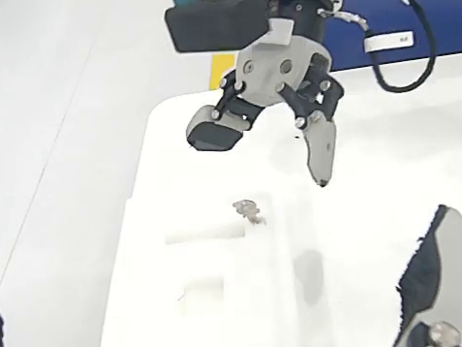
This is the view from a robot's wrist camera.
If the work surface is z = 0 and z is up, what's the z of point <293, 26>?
It's 27.1 cm up.
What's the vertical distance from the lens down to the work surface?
It's 45.7 cm up.
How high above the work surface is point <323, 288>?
It's 0.0 cm up.
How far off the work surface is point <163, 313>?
It's 3.4 cm up.
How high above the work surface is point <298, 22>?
It's 27.3 cm up.
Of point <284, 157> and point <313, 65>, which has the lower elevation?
Point <284, 157> is lower.
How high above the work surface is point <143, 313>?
It's 3.6 cm up.
